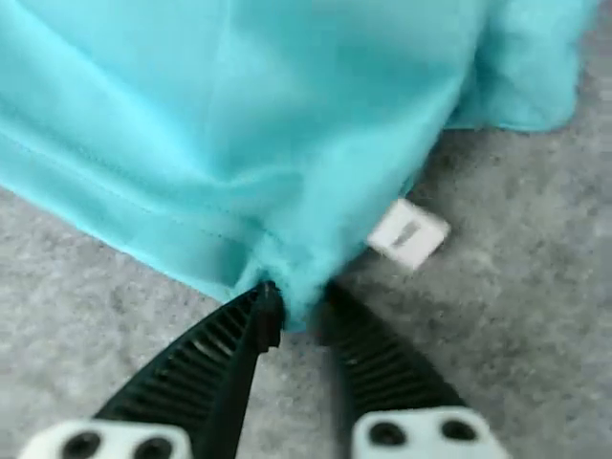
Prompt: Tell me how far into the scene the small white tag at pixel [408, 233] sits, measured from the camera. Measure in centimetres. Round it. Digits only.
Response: 12

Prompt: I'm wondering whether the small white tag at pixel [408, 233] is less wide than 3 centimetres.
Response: yes

